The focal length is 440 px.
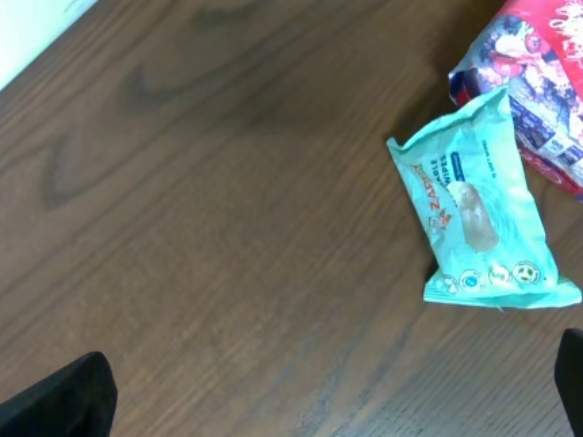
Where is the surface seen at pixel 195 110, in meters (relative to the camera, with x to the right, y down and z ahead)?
(-0.069, -0.078, 0.323)

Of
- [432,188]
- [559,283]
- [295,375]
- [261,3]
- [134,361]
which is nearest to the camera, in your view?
[559,283]

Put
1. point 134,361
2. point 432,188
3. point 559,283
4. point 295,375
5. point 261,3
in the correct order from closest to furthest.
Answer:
point 559,283
point 432,188
point 295,375
point 134,361
point 261,3

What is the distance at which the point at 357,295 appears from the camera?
283 mm

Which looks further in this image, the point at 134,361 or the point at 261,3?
the point at 261,3

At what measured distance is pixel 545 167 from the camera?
0.826ft

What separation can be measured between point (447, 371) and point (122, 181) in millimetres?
257

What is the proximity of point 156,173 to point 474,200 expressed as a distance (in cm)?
21.6

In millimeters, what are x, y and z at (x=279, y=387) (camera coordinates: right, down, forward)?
(-8, 110, 285)

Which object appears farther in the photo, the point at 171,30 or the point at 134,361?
the point at 171,30

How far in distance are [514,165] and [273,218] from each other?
153 millimetres

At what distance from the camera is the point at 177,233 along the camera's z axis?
12.27 inches

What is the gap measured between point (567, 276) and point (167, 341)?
0.864 feet

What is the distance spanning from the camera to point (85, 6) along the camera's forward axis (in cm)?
35.0

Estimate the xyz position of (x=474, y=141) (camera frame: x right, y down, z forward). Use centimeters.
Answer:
(10.2, -4.3, 23.8)

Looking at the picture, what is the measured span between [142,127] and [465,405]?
11.40 inches

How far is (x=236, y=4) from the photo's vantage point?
329 millimetres

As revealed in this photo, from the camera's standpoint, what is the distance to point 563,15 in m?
0.22

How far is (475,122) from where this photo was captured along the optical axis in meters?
0.24

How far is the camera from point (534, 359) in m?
0.26

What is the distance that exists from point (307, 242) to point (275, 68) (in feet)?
0.42

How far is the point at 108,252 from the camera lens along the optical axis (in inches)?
12.56

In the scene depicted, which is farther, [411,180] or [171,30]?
[171,30]
